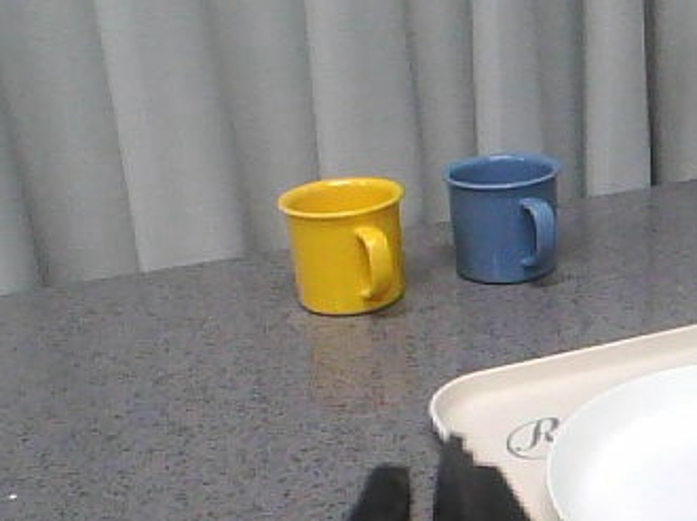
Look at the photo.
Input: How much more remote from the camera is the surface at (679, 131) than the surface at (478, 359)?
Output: 26.3 cm.
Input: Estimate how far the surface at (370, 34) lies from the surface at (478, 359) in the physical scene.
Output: 28.8 cm.
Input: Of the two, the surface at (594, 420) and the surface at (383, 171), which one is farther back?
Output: The surface at (383, 171).
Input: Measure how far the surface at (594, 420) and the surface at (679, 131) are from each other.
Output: 44.4 cm.
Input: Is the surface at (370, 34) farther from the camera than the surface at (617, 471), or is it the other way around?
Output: The surface at (370, 34).
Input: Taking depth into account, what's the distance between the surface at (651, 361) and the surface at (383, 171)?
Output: 31.0 cm.
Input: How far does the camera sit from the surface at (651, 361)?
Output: 52.0 cm.
